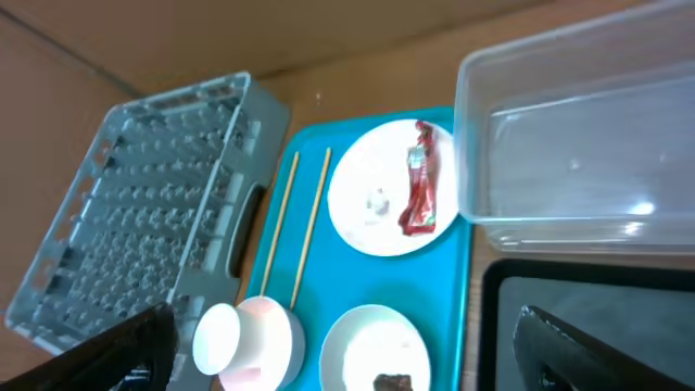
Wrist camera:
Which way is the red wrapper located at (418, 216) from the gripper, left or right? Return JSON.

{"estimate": "right"}

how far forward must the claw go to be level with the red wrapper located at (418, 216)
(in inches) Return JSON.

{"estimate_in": 11.7}

